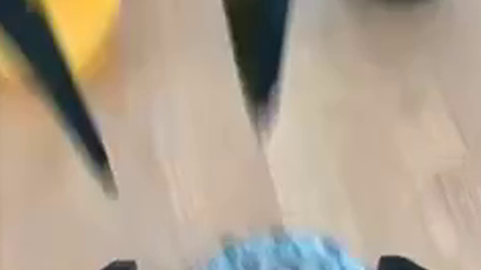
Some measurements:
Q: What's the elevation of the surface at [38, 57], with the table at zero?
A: ~0.232m.
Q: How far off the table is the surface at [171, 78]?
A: ~0.000m.
